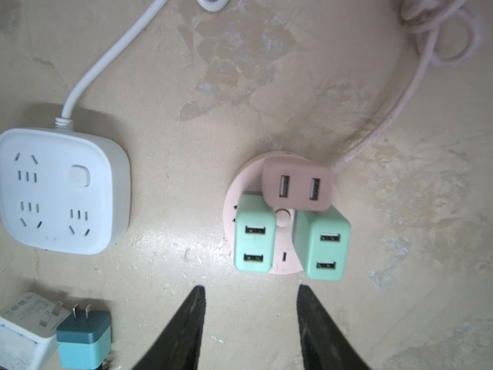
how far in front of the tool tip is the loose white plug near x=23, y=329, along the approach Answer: 60 millimetres
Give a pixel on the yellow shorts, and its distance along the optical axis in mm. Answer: Not in frame
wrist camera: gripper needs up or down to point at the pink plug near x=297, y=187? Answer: Up
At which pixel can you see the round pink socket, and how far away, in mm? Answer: x=282, y=266, 184 millimetres
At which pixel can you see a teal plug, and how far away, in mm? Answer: x=84, y=336, 207 millimetres
